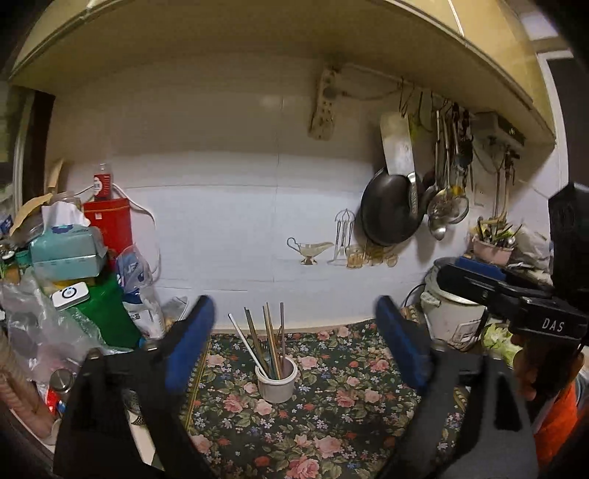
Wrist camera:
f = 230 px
Query: What's the distance to the floral tablecloth at pixel x=331, y=424 from the camera position? Round it. Tell me briefly.
Result: The depth is 37 cm.
Query: Which is farther out, the small white ceramic cup at pixel x=277, y=383 or the point at x=304, y=102? Tell me briefly.
Result: The point at x=304, y=102 is the farther one.
Query: I need to know: is the point at x=254, y=357 over 30 cm from the camera?
Result: yes
